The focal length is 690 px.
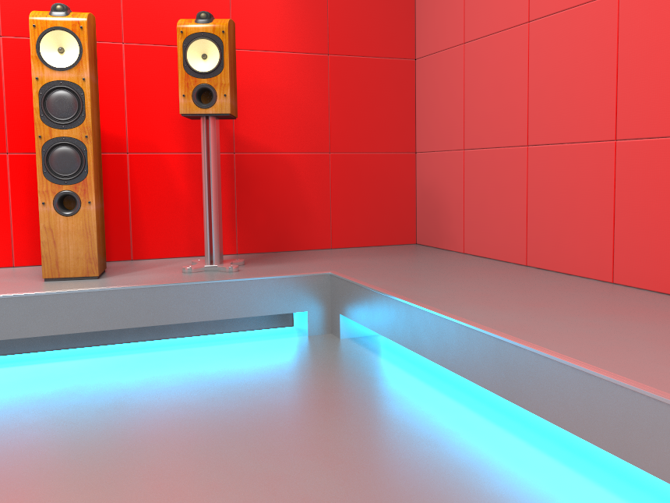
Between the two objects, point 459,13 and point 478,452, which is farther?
point 459,13

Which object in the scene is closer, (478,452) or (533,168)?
(478,452)

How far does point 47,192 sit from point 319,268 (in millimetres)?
1099

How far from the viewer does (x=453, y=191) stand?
134 inches

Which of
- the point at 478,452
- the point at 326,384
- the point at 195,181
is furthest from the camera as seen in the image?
the point at 195,181

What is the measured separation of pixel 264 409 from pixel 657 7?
173 cm

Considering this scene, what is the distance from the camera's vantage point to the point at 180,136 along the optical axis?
3.30 m

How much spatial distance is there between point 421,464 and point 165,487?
555mm

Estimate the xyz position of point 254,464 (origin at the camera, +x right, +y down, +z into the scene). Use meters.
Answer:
(-0.18, 0.48, 1.58)

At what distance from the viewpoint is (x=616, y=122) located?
2347mm

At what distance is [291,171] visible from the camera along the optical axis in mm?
3509

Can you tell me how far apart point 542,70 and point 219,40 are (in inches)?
50.9

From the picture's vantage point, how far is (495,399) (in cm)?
198

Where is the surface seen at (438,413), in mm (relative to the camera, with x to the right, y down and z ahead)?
(280, 438, 1875)

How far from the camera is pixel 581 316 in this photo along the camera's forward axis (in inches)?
74.5

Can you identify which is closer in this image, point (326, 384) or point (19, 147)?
point (326, 384)

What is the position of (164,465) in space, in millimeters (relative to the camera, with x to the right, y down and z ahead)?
(-384, 482, 1589)

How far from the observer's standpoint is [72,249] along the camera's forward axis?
2.68m

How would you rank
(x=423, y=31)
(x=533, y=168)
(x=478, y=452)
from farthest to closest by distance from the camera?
1. (x=423, y=31)
2. (x=533, y=168)
3. (x=478, y=452)

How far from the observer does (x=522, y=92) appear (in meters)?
2.83

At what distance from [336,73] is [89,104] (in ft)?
4.42

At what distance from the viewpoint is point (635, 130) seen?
89.3 inches

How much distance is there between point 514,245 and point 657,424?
1.76 m
